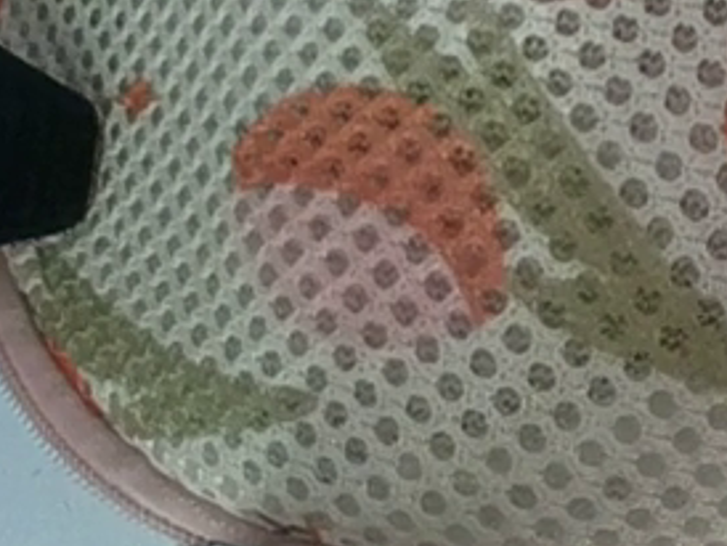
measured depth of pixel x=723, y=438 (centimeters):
7.7
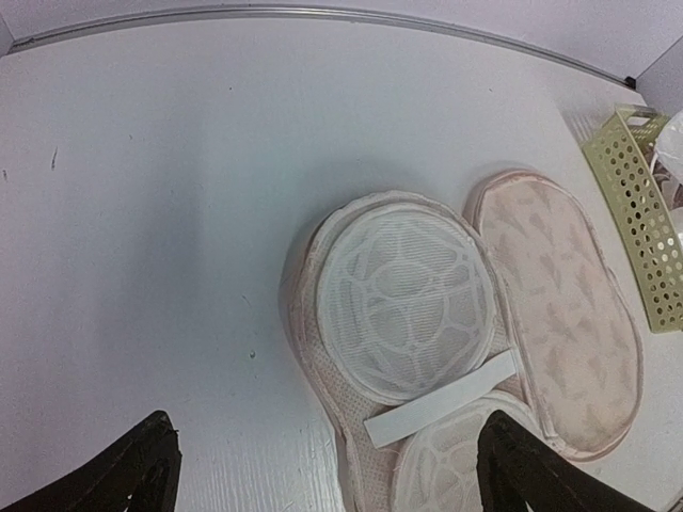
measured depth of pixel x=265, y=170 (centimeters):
29.9
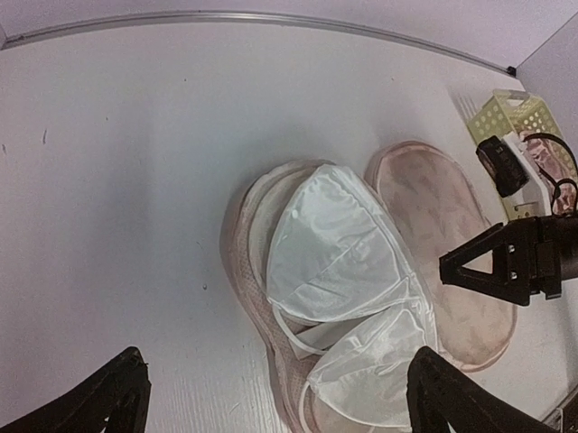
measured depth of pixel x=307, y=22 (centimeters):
44.2
